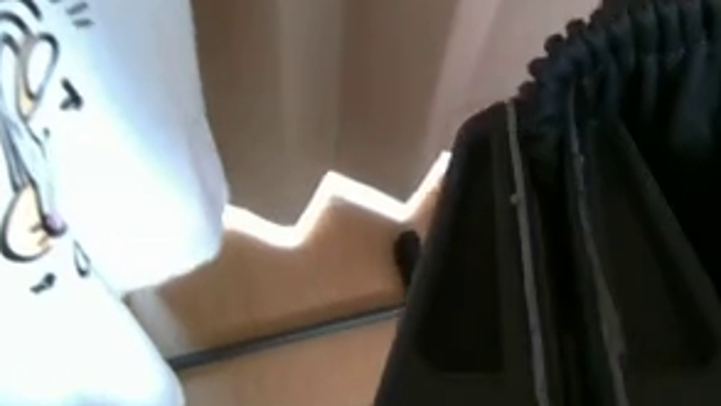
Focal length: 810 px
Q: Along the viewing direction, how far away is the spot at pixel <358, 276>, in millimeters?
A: 1287
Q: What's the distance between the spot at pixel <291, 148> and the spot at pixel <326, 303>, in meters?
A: 0.31
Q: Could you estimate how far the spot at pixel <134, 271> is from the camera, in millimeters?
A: 833
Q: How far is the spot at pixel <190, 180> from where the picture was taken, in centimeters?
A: 80
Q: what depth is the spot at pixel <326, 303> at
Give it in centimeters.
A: 126
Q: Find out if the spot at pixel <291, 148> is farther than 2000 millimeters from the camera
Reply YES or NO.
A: NO
